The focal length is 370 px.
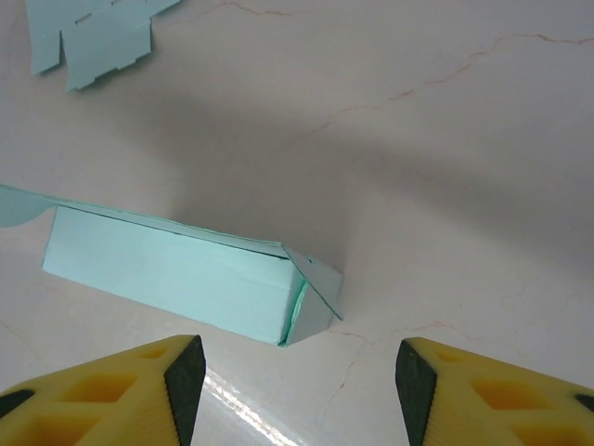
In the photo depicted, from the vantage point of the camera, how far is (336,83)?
28.6 cm

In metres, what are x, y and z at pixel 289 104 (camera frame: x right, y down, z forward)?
(-0.005, -0.095, 0.293)

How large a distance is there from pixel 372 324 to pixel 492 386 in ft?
0.601

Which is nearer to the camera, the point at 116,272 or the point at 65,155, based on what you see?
the point at 116,272

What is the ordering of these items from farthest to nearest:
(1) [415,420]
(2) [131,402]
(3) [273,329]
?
(3) [273,329] > (1) [415,420] > (2) [131,402]

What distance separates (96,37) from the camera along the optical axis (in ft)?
1.176

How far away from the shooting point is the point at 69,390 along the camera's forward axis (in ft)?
0.211

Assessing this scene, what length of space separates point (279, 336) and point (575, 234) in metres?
0.199

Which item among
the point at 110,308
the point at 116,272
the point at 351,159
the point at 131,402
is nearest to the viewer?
the point at 131,402

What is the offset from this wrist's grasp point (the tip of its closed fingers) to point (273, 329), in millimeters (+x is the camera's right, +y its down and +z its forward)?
(-11, 14, 70)

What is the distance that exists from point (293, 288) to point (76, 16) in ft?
1.279

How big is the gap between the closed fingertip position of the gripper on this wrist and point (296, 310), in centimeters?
7.0

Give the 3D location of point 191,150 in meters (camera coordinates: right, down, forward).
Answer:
(-0.088, -0.062, 0.310)

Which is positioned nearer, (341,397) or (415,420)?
(415,420)

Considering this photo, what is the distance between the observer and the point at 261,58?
30.7 cm

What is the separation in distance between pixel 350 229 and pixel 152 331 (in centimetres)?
17.7

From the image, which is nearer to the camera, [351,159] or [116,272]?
[116,272]

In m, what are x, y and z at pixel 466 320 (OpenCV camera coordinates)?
(0.111, 0.063, 0.235)

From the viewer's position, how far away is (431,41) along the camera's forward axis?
27.2cm

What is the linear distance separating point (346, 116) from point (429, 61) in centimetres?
7.2

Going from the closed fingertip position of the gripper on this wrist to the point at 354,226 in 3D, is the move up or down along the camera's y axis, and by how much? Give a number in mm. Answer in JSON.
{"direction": "up", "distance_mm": 31}

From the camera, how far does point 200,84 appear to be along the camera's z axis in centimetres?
31.9

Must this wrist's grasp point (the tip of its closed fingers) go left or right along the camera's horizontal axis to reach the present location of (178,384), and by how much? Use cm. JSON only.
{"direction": "left", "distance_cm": 2.6}

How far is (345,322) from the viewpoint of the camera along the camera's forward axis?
254 mm

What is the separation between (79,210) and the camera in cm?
19.9

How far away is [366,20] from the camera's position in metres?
0.288

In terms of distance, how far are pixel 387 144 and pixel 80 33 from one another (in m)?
0.330
